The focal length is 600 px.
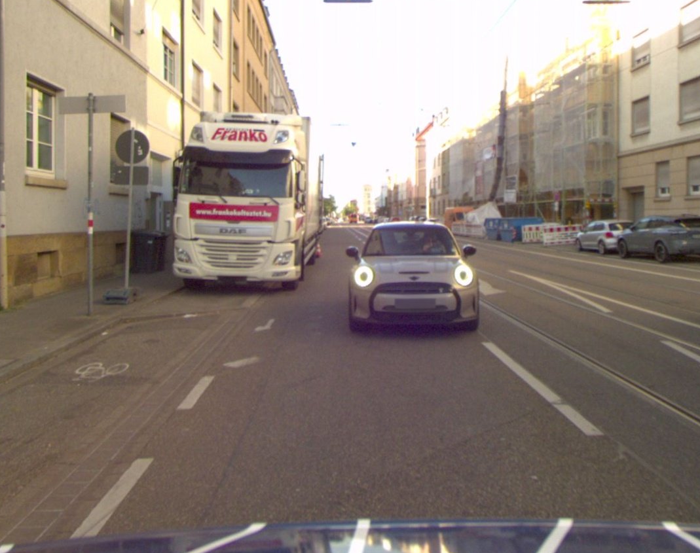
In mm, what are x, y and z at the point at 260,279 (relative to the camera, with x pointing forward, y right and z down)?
(11555, -1684, 22)

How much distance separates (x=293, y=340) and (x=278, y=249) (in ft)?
12.4

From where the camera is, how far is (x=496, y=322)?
30.0ft

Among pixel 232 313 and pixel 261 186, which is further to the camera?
pixel 261 186

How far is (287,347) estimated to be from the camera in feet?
25.5

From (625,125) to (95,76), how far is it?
85.9 feet

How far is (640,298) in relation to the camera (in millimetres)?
11698

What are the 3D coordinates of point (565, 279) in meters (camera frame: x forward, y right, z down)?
(15.20, 5.55, 0.03)

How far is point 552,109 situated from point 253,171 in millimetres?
28322

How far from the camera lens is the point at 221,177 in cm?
1170

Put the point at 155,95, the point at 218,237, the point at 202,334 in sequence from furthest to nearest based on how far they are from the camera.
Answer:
the point at 155,95
the point at 218,237
the point at 202,334

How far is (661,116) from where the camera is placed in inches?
1034

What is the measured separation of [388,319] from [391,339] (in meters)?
0.97

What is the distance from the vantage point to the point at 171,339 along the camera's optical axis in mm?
8337

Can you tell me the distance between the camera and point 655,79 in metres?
26.6

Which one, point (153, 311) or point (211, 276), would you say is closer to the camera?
point (153, 311)

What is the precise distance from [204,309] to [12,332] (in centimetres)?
332

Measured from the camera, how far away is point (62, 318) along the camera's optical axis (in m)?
9.40

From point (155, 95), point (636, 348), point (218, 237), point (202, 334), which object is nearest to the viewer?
point (636, 348)

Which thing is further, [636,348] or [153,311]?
[153,311]

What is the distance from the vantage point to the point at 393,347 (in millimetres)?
7645

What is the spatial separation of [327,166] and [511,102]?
2673 centimetres

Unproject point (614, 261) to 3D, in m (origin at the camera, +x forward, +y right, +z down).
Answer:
(21.69, 9.76, -0.59)
